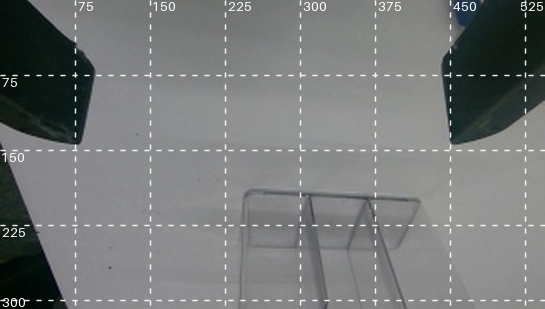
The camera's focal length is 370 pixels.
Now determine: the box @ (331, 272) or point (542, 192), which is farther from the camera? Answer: Point (542, 192).
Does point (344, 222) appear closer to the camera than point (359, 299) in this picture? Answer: No.
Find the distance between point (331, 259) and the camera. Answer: Around 218 mm.
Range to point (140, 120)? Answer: Around 212 mm.
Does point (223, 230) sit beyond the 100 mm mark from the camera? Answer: Yes.
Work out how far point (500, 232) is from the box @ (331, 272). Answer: Around 171 mm.
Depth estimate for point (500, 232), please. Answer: Around 285 mm.
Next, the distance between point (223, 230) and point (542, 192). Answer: Around 242 mm.
